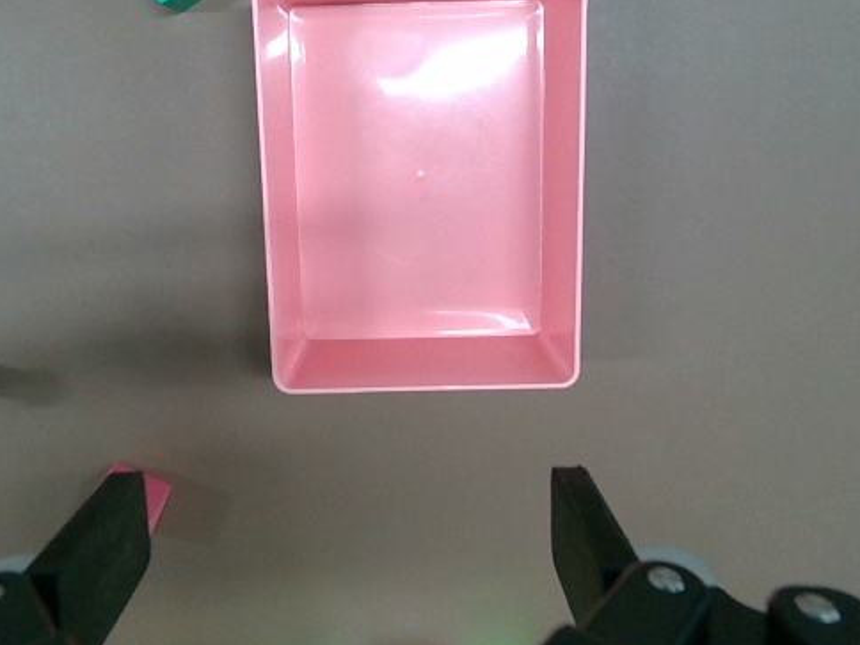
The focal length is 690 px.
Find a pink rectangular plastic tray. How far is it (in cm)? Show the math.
Pixel: (422, 365)
Opposite edges: (262, 182), (584, 175)
Span in pixels = sqrt((584 - 262)^2 + (182 - 175)^2) = 322 px
Real span: about 24.6 cm
Depth = focal length * real span / span in pixels = 690 * 24.6 / 322 = 52.7 cm
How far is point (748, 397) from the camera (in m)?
0.646
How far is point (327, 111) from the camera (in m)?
0.602
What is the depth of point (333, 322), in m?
0.638
